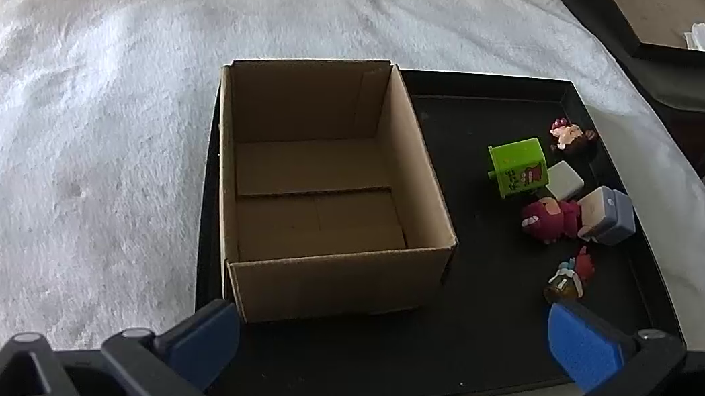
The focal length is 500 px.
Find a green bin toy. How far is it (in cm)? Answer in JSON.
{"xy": [519, 170], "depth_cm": 41.7}
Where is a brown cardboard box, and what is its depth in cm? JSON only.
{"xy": [333, 212], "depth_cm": 40.7}
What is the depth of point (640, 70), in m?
0.68
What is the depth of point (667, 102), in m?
0.64
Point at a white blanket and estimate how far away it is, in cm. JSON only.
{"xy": [37, 127], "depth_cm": 43.3}
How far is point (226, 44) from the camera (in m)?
0.57
